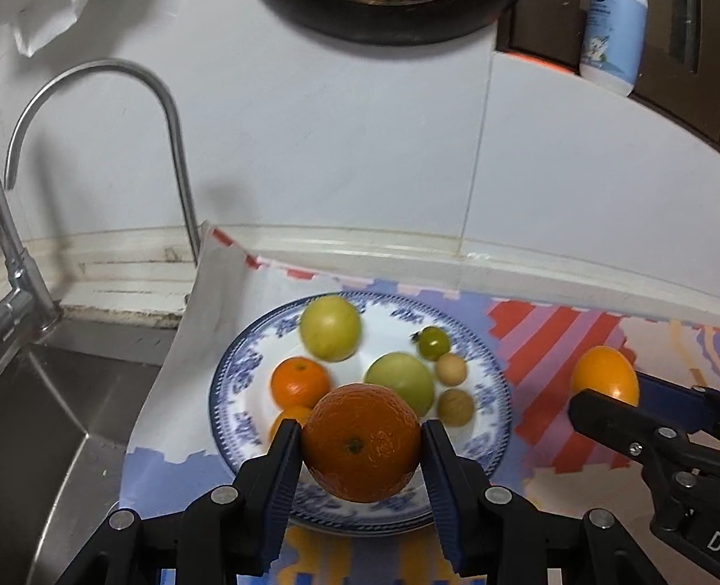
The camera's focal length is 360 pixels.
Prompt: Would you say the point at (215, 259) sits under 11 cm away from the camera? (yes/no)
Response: no

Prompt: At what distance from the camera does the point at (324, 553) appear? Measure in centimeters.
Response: 15.9 cm

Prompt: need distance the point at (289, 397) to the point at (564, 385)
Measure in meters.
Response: 0.232 m

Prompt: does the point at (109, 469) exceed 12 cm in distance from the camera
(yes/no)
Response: yes

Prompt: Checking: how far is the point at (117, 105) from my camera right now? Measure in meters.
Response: 0.269 m

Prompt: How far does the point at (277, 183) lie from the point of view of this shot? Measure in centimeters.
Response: 32.2 cm

